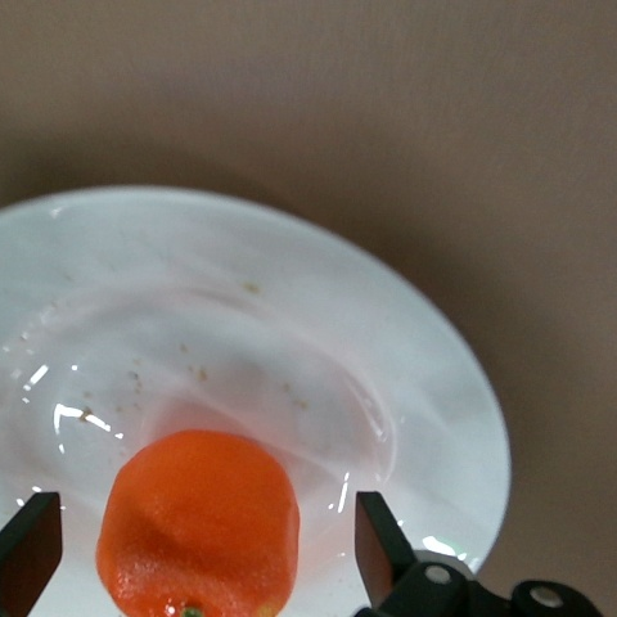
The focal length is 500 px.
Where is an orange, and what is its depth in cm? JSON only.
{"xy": [201, 523], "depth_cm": 15.6}
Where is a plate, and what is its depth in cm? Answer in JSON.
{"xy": [80, 327], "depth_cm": 17.5}
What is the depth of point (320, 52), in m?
0.14
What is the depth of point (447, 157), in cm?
14.6
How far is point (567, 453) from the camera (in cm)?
19.4
